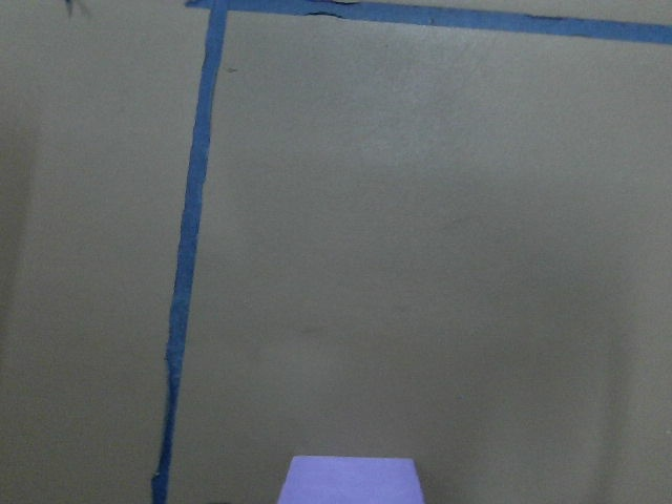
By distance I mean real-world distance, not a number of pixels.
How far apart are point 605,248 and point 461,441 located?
0.121 meters

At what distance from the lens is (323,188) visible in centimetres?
25.3

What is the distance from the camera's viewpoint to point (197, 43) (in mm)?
260

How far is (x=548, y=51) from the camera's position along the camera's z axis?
250 mm

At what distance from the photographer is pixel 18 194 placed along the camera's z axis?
26.3 centimetres

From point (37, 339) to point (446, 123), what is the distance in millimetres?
245

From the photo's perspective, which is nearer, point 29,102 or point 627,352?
point 627,352

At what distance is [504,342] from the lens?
0.245m

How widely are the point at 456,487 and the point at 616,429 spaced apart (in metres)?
0.085

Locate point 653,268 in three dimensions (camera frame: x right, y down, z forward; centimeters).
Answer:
(15.9, 0.9, 24.3)

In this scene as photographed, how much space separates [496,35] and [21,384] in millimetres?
311

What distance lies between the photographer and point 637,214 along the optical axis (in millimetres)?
244

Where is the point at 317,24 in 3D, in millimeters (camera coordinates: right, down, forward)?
(-10, -120, 257)

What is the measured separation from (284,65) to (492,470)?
0.234m

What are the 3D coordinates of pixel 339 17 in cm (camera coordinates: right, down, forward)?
(0.1, -12.4, 25.7)

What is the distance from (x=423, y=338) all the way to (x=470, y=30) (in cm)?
16.1

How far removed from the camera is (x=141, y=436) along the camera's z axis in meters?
0.253

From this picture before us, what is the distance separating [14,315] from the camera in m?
0.260

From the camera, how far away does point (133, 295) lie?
0.257m
